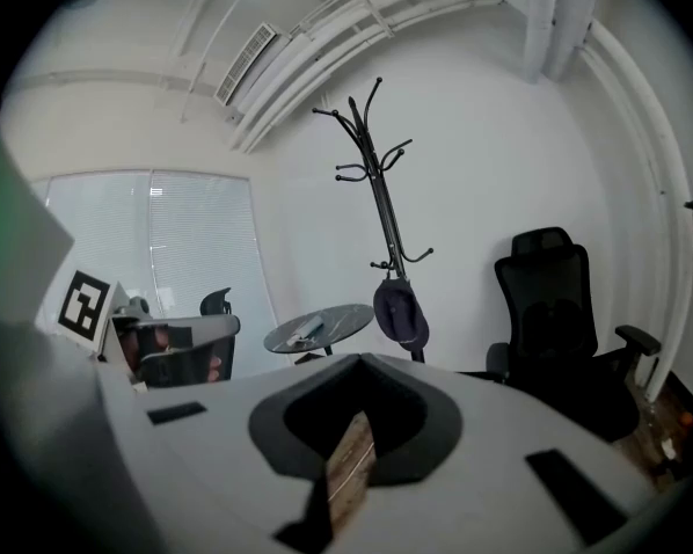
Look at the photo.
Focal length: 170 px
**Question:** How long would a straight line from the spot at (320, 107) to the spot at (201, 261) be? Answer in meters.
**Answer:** It comes to 1.96 meters.

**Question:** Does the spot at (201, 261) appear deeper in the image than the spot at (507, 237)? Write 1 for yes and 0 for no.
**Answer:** 1

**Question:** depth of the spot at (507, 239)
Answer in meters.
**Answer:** Roughly 0.78 meters from the viewpoint.

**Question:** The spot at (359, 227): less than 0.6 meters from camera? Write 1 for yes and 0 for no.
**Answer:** 0

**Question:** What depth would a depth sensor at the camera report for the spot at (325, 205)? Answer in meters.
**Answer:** Looks like 1.52 meters.

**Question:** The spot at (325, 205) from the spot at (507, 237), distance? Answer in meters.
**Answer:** Roughly 1.43 meters in a straight line.

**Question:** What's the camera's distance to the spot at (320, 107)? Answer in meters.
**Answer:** 1.35 meters or so.

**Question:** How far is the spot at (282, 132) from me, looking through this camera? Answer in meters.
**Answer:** It's 1.75 meters away.

